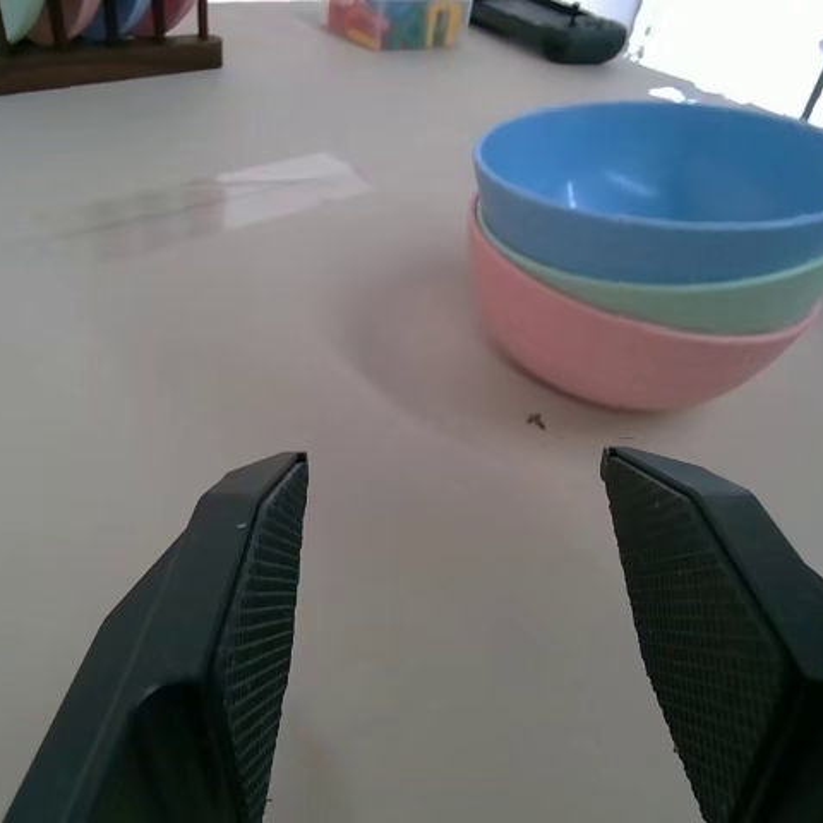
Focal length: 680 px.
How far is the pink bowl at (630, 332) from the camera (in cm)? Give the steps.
Physical size ≈ 10.1 cm
Edge pixels: (477, 289), (761, 369)
Apparent size = sqrt((761 - 477)^2 + (369 - 289)^2) = 295 px
Depth = focal length * physical size / apparent size = 680 * 10.1 / 295 = 23.3 cm
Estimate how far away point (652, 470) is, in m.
0.09
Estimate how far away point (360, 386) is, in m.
0.26
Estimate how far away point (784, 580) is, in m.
0.07
